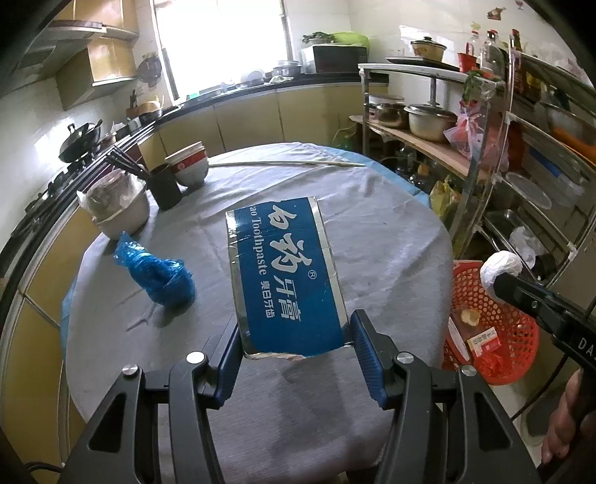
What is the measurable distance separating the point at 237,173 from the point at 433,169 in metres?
0.774

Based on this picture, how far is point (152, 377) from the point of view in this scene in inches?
2.55

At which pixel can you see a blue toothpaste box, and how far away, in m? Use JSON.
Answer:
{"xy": [282, 276], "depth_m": 0.112}

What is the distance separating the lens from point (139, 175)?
44.6 cm

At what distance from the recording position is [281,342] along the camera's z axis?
99 millimetres

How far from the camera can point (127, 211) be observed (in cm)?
42.0

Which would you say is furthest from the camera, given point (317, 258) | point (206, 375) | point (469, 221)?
point (469, 221)

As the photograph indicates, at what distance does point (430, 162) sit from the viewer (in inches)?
35.09

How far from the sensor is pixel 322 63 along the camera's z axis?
124.5 centimetres

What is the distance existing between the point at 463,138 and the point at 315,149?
19.95 inches

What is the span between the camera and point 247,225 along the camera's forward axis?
0.117 meters

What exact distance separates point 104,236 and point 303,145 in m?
0.688

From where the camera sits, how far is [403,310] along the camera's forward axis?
26.0 centimetres

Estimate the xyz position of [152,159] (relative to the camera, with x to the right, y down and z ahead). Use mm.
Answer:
(-922, -609, 1149)

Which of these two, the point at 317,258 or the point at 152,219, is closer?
the point at 317,258

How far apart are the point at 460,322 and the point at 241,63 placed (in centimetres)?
229.5

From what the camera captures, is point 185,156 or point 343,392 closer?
point 343,392

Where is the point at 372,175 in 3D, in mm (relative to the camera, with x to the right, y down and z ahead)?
(164, -176, 464)
